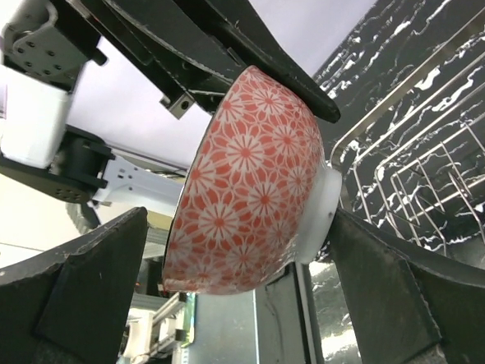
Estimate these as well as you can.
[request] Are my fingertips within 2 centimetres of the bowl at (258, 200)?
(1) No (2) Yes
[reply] 1
